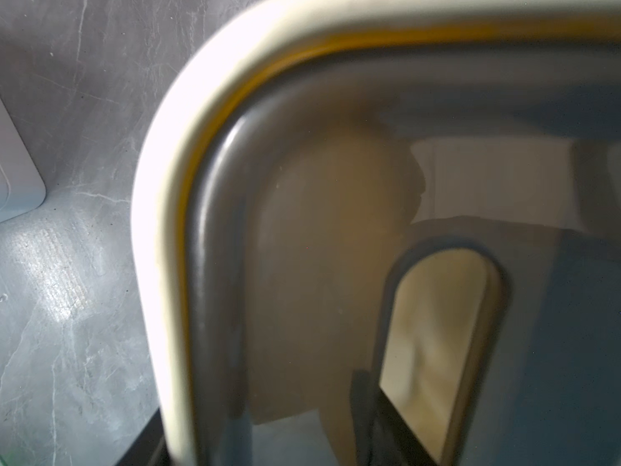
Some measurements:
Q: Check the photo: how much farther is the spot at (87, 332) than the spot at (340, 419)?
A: 200 mm
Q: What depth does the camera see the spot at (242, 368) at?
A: 63 mm
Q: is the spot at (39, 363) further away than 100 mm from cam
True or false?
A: true
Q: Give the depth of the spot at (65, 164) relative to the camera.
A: 259 mm
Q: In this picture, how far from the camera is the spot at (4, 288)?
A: 249 mm
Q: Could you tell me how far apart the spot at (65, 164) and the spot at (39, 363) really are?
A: 197 mm
